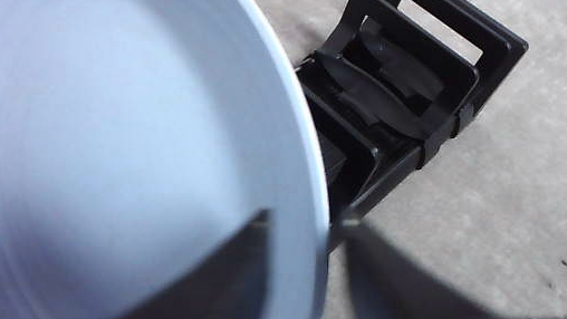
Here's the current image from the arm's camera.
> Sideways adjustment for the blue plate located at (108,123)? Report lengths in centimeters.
7.4cm left, approximately.
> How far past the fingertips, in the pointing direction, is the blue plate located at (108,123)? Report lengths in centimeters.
Around 6.2cm forward.
